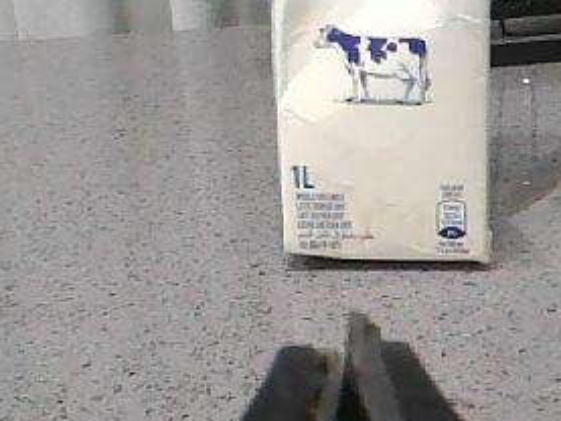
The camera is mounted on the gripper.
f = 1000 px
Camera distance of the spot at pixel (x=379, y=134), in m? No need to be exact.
0.34 meters.
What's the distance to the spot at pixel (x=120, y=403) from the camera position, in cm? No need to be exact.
30 centimeters.
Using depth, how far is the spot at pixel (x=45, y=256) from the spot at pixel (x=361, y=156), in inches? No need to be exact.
5 inches.
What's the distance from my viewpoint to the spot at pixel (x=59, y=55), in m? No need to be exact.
0.72 meters.
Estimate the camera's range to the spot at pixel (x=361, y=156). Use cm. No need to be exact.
34 centimeters.
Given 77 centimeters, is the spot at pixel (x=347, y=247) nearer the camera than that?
Yep.
